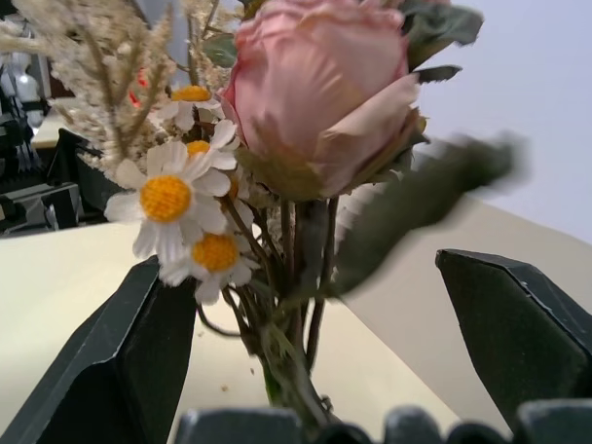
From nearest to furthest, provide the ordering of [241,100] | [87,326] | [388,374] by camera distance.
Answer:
[87,326], [241,100], [388,374]

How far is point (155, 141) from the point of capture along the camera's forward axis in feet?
0.286

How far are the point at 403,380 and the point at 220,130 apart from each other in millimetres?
322

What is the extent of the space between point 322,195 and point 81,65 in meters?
0.059

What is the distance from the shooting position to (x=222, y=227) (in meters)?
0.083

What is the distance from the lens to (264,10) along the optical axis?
0.272ft

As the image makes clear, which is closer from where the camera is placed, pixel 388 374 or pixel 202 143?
pixel 202 143

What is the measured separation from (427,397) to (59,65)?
343mm

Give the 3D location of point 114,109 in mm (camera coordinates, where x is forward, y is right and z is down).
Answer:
(88, -42, -26)

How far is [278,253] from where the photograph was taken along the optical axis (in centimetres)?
10.4

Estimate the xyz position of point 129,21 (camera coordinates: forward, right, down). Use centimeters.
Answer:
(8.2, -3.6, -4.4)

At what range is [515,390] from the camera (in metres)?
0.074

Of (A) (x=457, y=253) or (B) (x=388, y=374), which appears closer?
(A) (x=457, y=253)

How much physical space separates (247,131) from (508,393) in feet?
0.251

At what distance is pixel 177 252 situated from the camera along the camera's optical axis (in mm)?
76

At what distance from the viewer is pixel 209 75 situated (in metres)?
0.106

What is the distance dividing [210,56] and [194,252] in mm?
59

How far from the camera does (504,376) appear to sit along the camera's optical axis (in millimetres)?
77

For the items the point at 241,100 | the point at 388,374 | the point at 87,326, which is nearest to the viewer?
the point at 87,326

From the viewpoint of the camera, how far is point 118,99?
0.083 meters

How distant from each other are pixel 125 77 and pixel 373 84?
54mm

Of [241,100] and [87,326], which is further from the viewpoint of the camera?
[241,100]

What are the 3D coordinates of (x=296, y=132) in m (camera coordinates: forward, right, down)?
(0.082, 0.000, -0.019)
